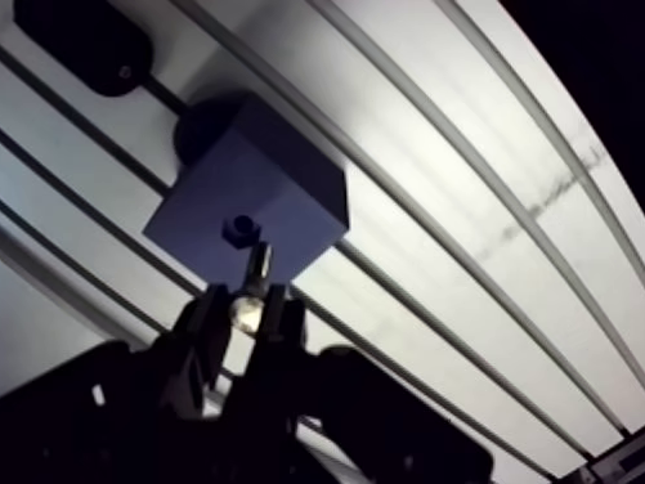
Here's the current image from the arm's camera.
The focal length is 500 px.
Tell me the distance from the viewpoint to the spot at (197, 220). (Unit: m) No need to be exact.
It's about 0.23 metres away.
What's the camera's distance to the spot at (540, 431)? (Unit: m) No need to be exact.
0.42 metres from the camera.
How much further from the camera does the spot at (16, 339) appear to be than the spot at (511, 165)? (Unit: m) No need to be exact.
Roughly 0.07 metres farther from the camera.
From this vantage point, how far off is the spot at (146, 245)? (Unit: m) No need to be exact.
Close to 0.32 metres.
